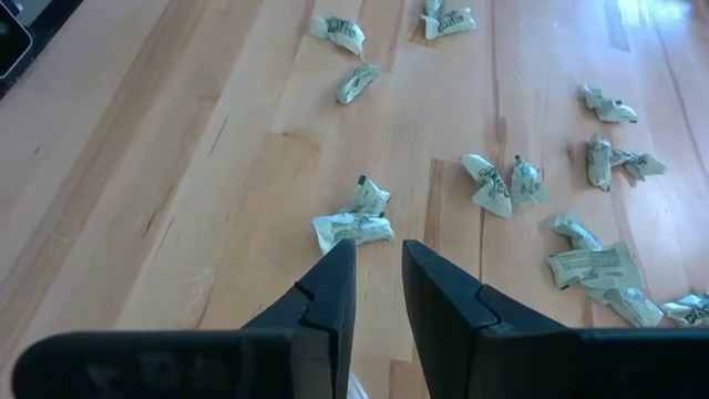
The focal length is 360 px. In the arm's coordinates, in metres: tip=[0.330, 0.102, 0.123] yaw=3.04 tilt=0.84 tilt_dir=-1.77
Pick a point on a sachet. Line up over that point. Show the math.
Sachet: at (355, 226)
Where the gripper would land: (345, 323)
Error right in the picture ≈ 0.004 m
Error up in the picture ≈ 0.060 m
Picture right, in the arm's axes = (cos(yaw), sin(yaw)) = (cos(3.04), sin(3.04)) = (-0.995, 0.101)
Picture up, in the arm's axes = (-sin(yaw), cos(yaw)) = (-0.101, -0.995)
Move = error right × picture right + error up × picture up = 0.004 × (-0.995, 0.101) + 0.060 × (-0.101, -0.995) = (-0.010, -0.059) m
New position = tip + move = (0.330, 0.102) + (-0.010, -0.059) = (0.320, 0.043) m
Distance to move = √((-0.010)² + (-0.059)²) = 0.060 m
Lined up to begin with (within 0.02 m)? 0.060 ≥ 0.02, so no
